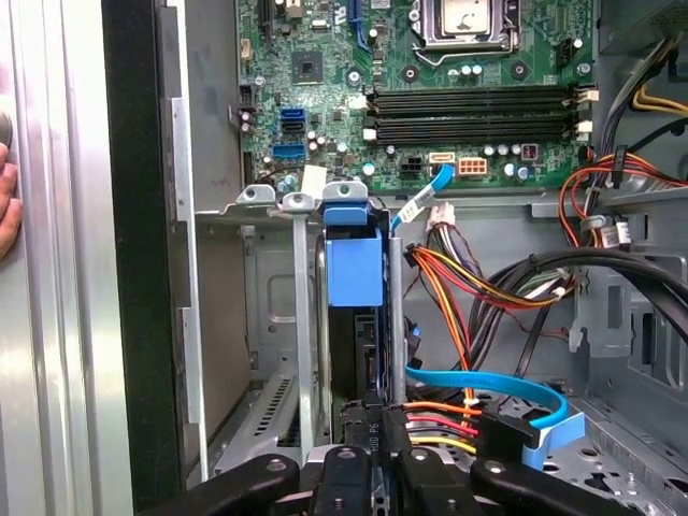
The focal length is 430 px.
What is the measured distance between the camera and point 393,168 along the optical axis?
0.987 ft

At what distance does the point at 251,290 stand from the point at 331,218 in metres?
0.182

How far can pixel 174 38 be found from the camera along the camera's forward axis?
152 mm

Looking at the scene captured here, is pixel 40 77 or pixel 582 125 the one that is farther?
pixel 40 77

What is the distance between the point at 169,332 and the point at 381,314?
3.19 inches

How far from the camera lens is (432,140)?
29.5 cm

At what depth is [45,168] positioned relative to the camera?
0.329 m

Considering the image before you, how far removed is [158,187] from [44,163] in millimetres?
251

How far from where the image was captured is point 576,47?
284 mm

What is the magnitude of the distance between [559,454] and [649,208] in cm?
14.7

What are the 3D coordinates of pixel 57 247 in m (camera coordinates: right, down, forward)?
(-0.227, -0.012, 0.333)

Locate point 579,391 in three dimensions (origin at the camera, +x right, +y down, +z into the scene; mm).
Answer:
(177, 96, 315)

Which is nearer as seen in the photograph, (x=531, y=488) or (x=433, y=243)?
(x=531, y=488)

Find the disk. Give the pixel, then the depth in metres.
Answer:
(354,274), 0.167 metres

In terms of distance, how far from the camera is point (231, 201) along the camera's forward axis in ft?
0.937

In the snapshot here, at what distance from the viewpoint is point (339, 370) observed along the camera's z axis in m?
0.174

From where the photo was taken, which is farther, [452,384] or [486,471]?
[452,384]

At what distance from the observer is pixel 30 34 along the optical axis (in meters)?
0.322
